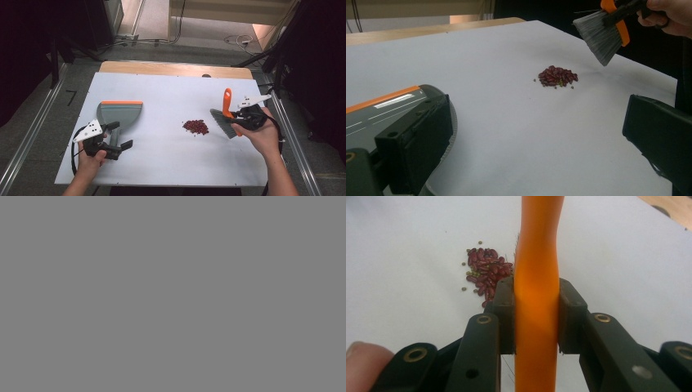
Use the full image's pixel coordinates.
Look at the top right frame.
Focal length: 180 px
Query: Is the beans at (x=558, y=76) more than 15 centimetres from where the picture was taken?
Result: yes
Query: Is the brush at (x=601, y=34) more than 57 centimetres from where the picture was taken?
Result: no
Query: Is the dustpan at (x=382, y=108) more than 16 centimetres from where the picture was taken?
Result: yes
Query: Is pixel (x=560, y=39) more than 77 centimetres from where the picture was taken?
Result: no
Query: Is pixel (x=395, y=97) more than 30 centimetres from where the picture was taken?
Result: no
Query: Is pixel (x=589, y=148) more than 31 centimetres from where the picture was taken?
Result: no
